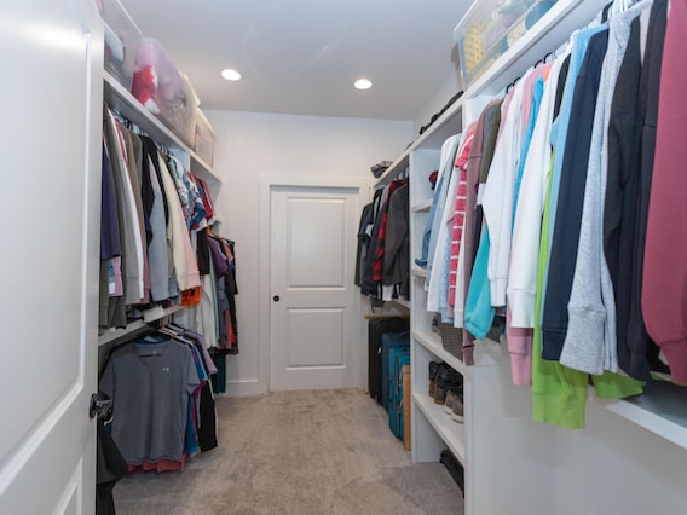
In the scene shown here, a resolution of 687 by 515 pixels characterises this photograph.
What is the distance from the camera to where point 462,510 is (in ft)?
5.21

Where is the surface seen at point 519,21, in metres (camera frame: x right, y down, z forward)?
(0.59, -0.79, 1.12)

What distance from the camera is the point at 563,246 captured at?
2.16 ft

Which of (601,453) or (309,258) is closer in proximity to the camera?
(601,453)

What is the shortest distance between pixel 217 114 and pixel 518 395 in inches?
120

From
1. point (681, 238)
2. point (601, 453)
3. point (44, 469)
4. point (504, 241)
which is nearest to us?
point (681, 238)

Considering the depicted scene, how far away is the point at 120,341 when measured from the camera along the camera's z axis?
75.5 inches

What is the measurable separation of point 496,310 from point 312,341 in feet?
7.91

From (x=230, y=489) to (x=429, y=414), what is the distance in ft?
3.60

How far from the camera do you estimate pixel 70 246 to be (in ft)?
2.38

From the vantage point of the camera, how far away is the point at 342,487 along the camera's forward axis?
68.2 inches

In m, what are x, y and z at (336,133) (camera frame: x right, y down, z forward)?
(-0.06, -1.16, 3.16)

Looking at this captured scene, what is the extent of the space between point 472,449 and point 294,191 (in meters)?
2.47

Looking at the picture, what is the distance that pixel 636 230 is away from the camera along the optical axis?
55cm

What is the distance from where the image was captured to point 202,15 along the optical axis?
182 centimetres

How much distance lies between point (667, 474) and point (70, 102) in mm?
1891

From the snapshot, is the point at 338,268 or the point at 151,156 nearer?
the point at 151,156

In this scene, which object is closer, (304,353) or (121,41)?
(121,41)

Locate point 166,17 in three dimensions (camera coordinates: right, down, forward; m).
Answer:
(-0.96, -1.30, 1.83)

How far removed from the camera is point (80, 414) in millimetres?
780

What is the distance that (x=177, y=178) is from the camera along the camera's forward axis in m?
1.75

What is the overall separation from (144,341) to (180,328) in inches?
10.7

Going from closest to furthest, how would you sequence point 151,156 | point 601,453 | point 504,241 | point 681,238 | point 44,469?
point 681,238 → point 44,469 → point 504,241 → point 601,453 → point 151,156
